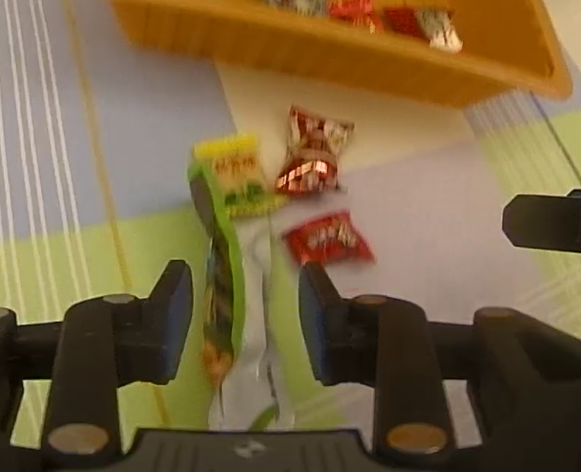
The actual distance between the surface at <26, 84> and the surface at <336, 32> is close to 155 mm.
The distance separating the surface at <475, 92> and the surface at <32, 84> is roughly 244 mm.
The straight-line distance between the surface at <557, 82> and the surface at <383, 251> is 136 mm.
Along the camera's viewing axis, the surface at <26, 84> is 259 mm out.
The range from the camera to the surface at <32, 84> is 260 mm.
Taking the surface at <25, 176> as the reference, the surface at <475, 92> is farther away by 74 mm.
